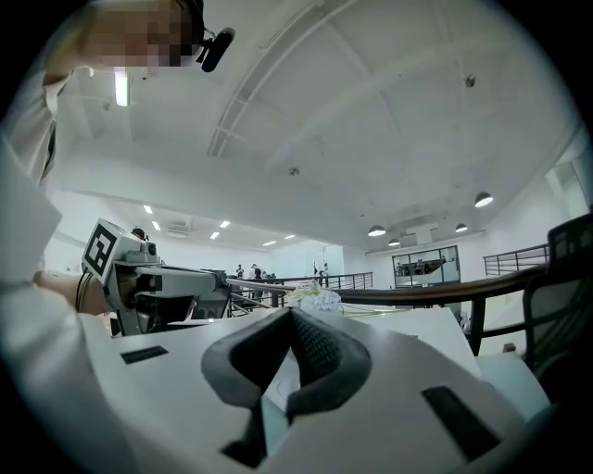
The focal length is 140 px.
How far does the spot at (181, 276) lie from the point of view of this shot?
=> About 0.13 metres from the camera.
Who is nearer to the camera, the spot at (316, 257) or the spot at (338, 187)?
=> The spot at (338, 187).
What's the depth of the spot at (308, 141) in this frame?
=> It's roughly 2.35 metres from the lens.
In this picture, how far from the camera is the spot at (304, 244)?
=> Its depth is about 5.98 metres.
I want to know how far the spot at (274, 112) is from the camera.
=> It's roughly 1.76 metres from the lens.
